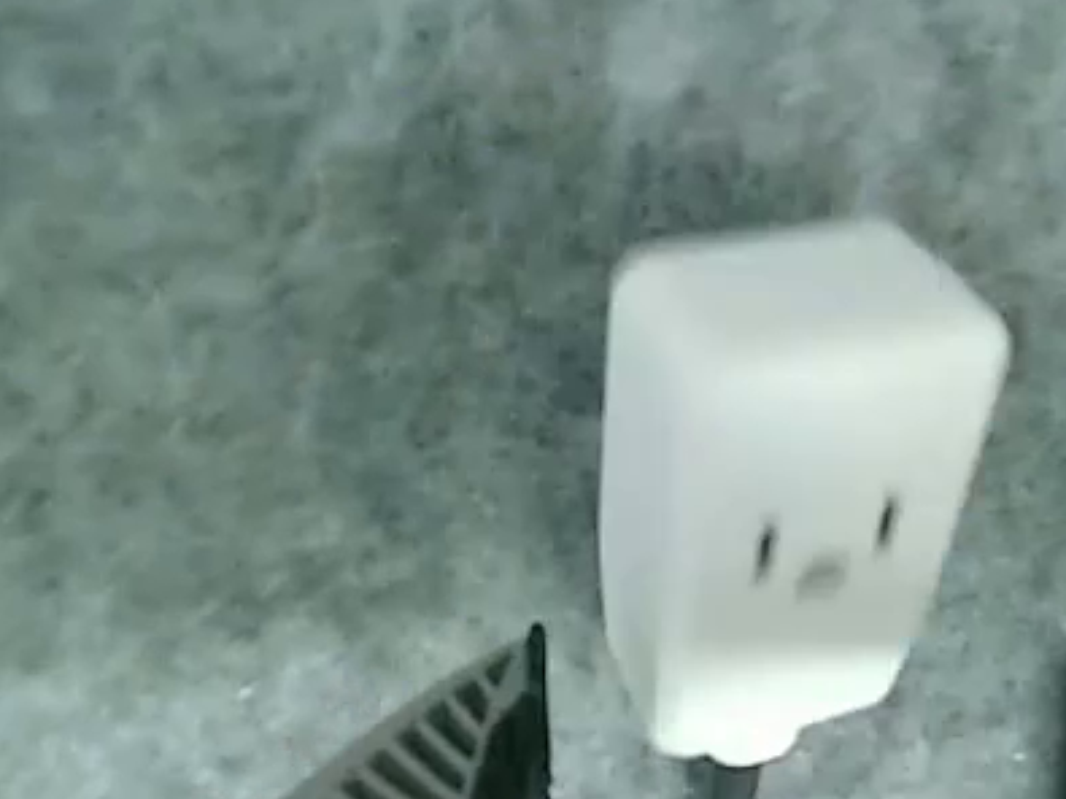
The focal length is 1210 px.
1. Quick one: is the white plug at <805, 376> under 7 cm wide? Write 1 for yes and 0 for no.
1
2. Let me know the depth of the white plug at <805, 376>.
9.6 cm
